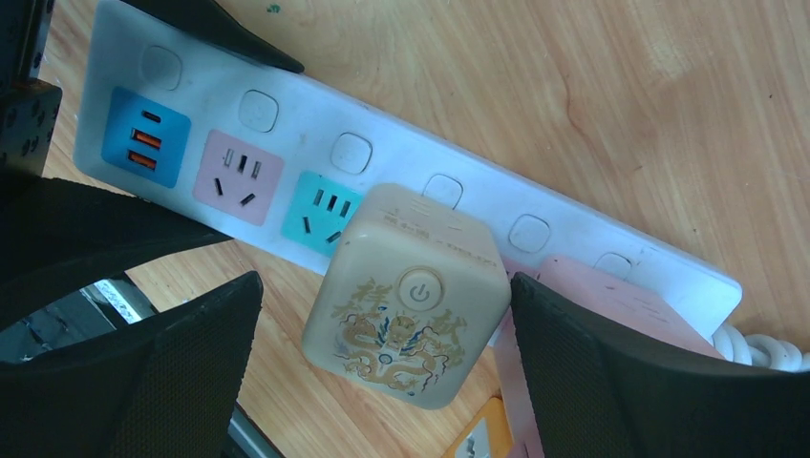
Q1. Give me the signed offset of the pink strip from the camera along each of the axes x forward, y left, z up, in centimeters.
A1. (14.3, -7.4, -2.8)

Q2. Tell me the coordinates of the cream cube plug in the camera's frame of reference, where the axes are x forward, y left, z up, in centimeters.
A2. (12.6, -0.2, -2.1)

